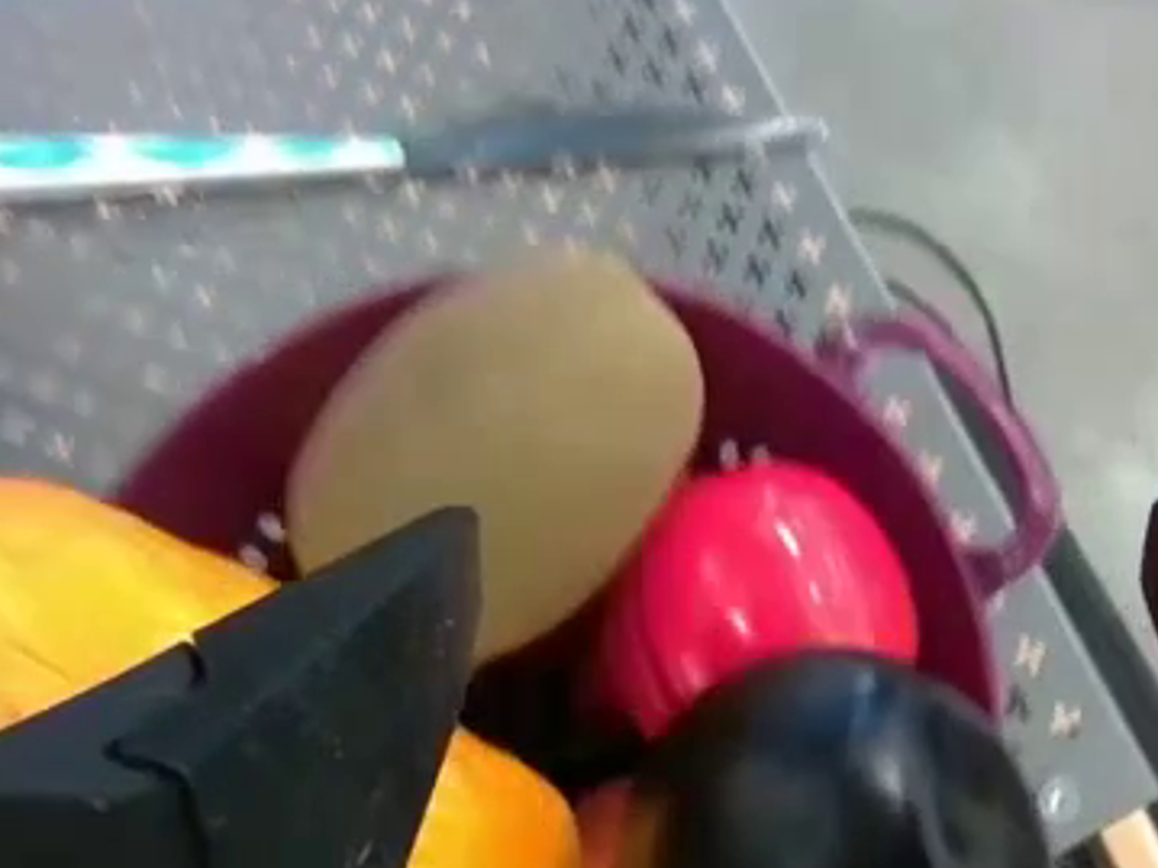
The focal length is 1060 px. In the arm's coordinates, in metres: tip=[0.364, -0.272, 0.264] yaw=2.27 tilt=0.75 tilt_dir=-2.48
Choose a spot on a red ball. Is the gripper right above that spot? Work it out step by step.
Red ball: at (762, 579)
Where the gripper would land: (795, 638)
Gap right in the picture ≈ -0.005 m
Gap up in the picture ≈ 0.009 m
Picture right, in the arm's axes = (cos(yaw), sin(yaw)) = (cos(2.27), sin(2.27)) = (-0.644, 0.765)
Picture up, in the arm's axes = (-sin(yaw), cos(yaw)) = (-0.765, -0.644)
Move = gap right × picture right + gap up × picture up = -0.005 × (-0.644, 0.765) + 0.009 × (-0.765, -0.644) = (-0.004, -0.010) m
Goal = tip + move = (0.364, -0.272) + (-0.004, -0.010) = (0.360, -0.282) m
Distance to move = √((-0.004)² + (-0.010)²) = 0.011 m
Lined up (within 0.02 m)? 0.011 < 0.02, so yes
